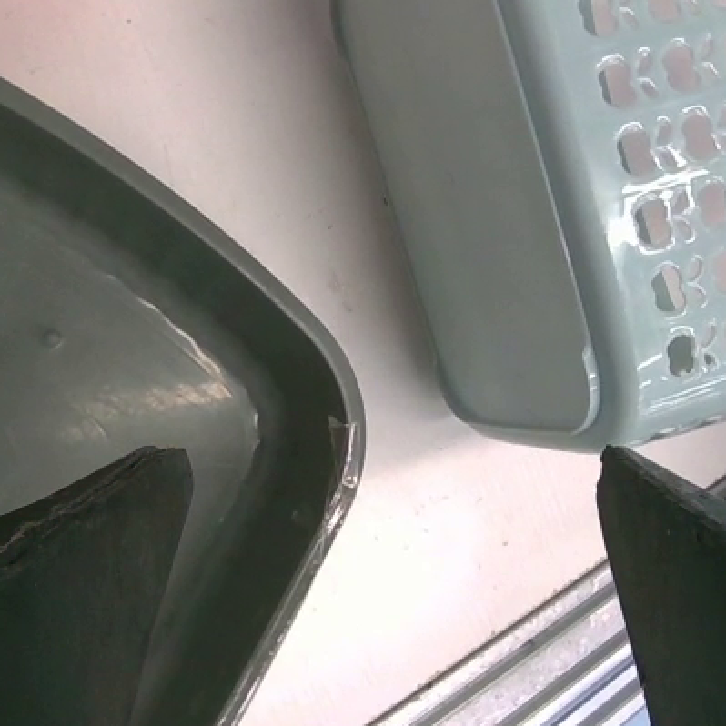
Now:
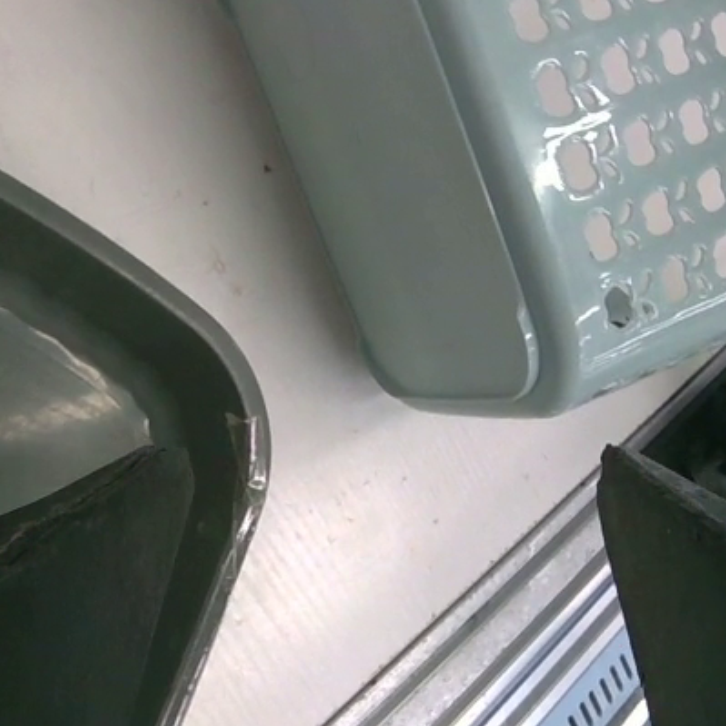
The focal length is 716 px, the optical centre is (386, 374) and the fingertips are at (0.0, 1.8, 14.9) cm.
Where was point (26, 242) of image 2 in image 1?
[175, 248]
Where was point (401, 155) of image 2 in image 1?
[491, 198]
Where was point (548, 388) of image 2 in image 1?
[606, 426]
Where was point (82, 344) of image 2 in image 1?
[211, 343]
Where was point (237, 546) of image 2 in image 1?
[325, 536]
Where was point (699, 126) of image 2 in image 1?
out of view
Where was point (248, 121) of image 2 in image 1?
[367, 155]
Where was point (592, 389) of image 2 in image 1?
[648, 432]
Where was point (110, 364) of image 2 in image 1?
[232, 362]
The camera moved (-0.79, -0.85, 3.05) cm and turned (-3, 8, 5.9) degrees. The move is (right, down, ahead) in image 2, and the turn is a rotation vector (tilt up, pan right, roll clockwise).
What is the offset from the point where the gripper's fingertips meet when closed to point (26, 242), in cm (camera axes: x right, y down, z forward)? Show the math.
Match in image 1: (175, 248)
Lens distortion: small, but the shift is too small to rely on once the turn is undone
Depth by eye ≈ 23.1 cm
Right of the camera = (x − centre x) × depth ÷ focal length = (26 − 386) × 23.1 ÷ 716 = -11.6 cm
Down from the camera = (y − centre y) × depth ÷ focal length = (242 − 374) × 23.1 ÷ 716 = -4.3 cm
Offset = (right, down, depth) − fingertips = (-11.6, -4.3, 23.1) − (0.0, 1.8, 14.9) = (-11.6, -6.1, 8.2) cm
Between the fingers? no
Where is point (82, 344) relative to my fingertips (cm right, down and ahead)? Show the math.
Match in image 1: (211, 343)
Lens distortion: small, but the shift is too small to rely on once the turn is undone
Depth by eye ≈ 26.9 cm
Right of the camera = (x − centre x) × depth ÷ focal length = (82 − 386) × 26.9 ÷ 716 = -11.4 cm
Down from the camera = (y − centre y) × depth ÷ focal length = (344 − 374) × 26.9 ÷ 716 = -1.1 cm
Offset = (right, down, depth) − fingertips = (-11.4, -1.1, 26.9) − (0.0, 1.8, 14.9) = (-11.4, -2.9, 12.0) cm
Between the fingers? no
